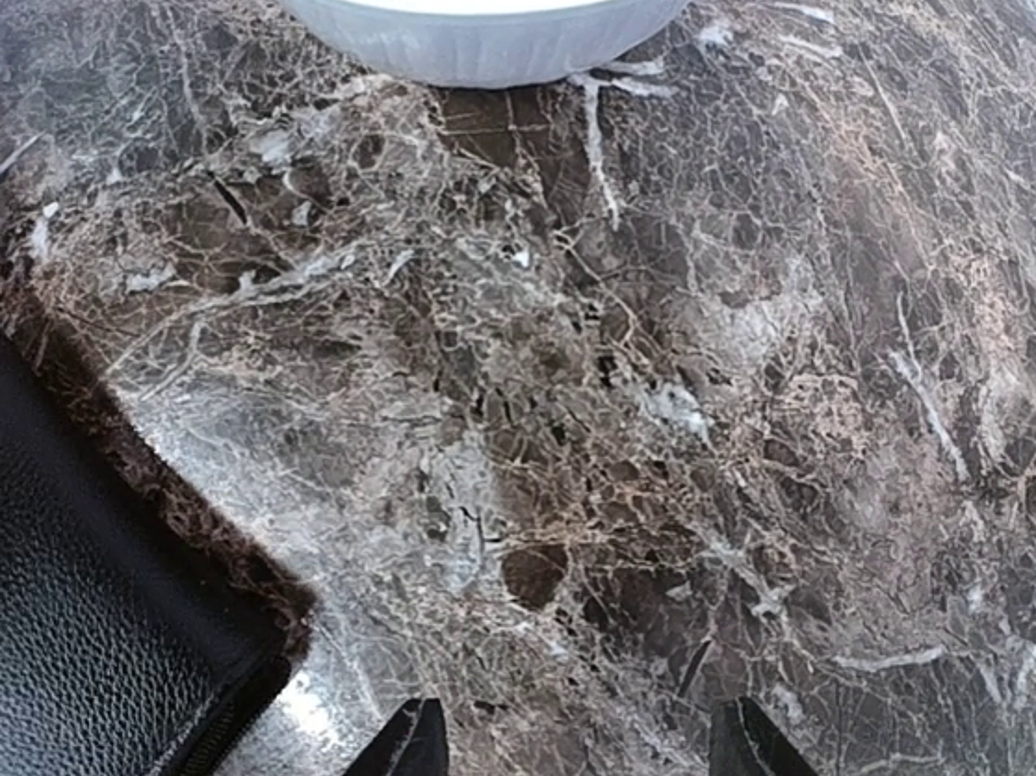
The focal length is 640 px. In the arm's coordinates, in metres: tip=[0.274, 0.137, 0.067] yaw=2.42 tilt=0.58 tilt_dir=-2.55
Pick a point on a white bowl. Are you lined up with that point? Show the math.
White bowl: pixel (476, 43)
Where the gripper would land: (541, 643)
Error right in the image ≈ -0.018 m
Error up in the image ≈ 0.121 m
Image right, in the arm's axes = (cos(yaw), sin(yaw)) = (cos(2.42), sin(2.42)) = (-0.751, 0.661)
Image up, in the arm's axes = (-sin(yaw), cos(yaw)) = (-0.661, -0.751)
Move = error right × image right + error up × image up = -0.018 × (-0.751, 0.661) + 0.121 × (-0.661, -0.751) = (-0.066, -0.103) m
Goal = tip + move = (0.274, 0.137) + (-0.066, -0.103) = (0.208, 0.034) m
Distance to move = √((-0.066)² + (-0.103)²) = 0.122 m
Lined up (within 0.02 m)? 0.122 ≥ 0.02, so no
